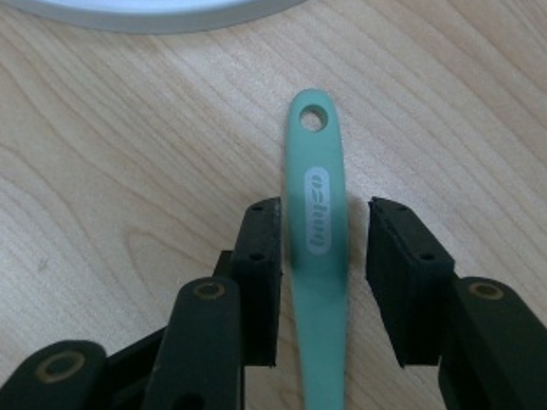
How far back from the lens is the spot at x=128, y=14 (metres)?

Around 0.10 metres.

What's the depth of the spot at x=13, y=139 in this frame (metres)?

Around 0.11 metres.

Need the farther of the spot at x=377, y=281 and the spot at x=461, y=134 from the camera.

The spot at x=461, y=134.

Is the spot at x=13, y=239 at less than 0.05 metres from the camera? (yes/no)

No.

